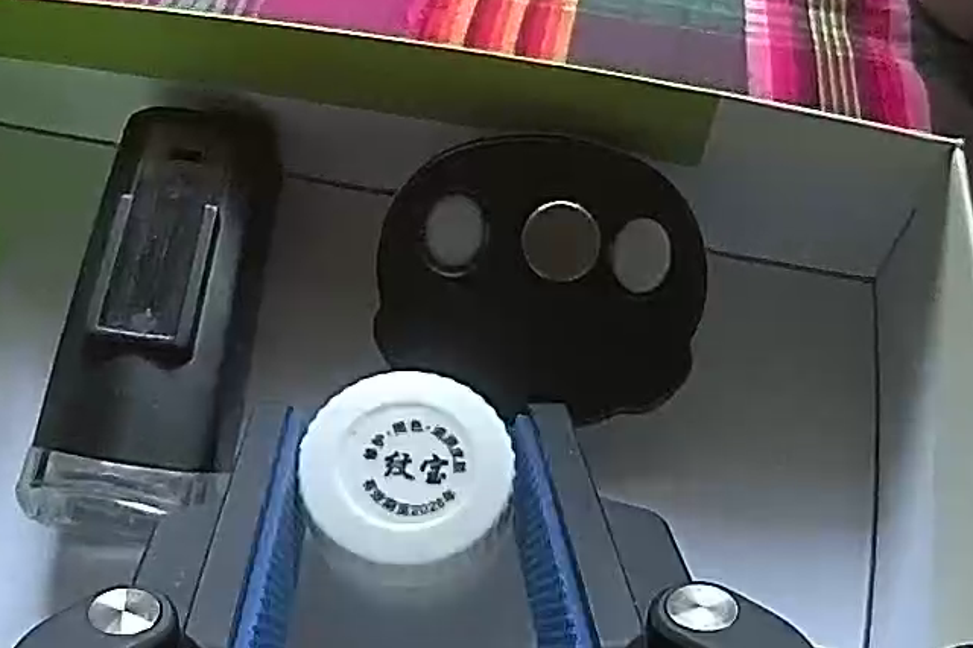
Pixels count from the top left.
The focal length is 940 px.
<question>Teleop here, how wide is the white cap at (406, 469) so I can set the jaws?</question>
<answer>Around 26 millimetres across.</answer>
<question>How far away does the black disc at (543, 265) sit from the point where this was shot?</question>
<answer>Its depth is about 122 millimetres.</answer>
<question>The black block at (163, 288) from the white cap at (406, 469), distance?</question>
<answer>Somewhere around 41 millimetres.</answer>
